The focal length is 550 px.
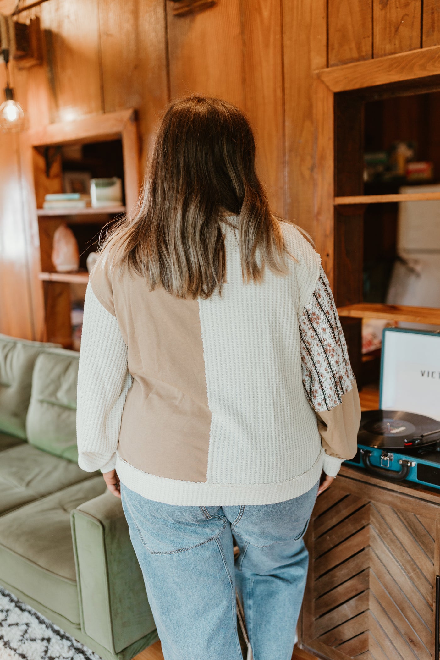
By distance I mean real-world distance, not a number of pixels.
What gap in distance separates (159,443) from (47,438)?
1.41 meters

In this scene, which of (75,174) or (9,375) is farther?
(75,174)

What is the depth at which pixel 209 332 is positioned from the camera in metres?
1.10

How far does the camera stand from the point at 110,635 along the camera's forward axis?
1.57m

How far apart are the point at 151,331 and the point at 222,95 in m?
1.19

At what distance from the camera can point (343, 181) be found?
175 centimetres

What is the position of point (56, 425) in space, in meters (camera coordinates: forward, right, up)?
(2.36, -0.70, -0.41)

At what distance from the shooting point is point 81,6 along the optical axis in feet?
7.82

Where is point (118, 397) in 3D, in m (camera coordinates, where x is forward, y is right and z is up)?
(1.27, -0.23, -0.16)

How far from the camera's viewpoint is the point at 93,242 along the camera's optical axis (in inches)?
132

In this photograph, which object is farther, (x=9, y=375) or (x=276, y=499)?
(x=9, y=375)

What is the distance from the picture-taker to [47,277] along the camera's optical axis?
2.78 m

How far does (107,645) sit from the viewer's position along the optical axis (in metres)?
1.59

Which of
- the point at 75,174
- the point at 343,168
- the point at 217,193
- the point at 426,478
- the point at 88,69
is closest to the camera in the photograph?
the point at 217,193

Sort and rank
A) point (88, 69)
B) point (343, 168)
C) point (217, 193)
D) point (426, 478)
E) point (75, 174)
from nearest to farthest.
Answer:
point (217, 193), point (426, 478), point (343, 168), point (88, 69), point (75, 174)

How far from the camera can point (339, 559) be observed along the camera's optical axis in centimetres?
156

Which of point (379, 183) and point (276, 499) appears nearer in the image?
point (276, 499)

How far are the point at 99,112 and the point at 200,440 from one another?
1.78 meters

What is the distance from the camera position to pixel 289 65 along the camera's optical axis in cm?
175

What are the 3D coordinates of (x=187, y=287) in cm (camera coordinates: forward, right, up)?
(107, -6, 8)

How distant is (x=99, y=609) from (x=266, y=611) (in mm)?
502

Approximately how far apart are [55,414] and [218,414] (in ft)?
4.80

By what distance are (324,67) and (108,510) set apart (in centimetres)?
145
